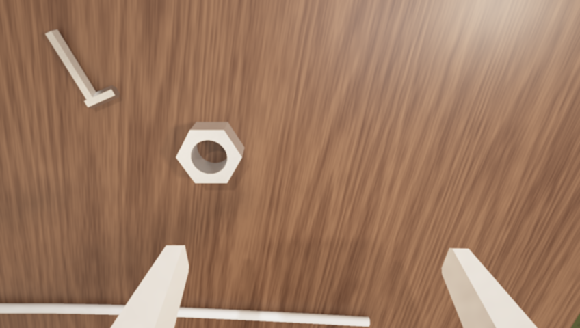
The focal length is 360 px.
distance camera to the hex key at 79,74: 6 in
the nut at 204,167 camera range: 7 in
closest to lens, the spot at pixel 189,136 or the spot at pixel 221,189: the spot at pixel 189,136
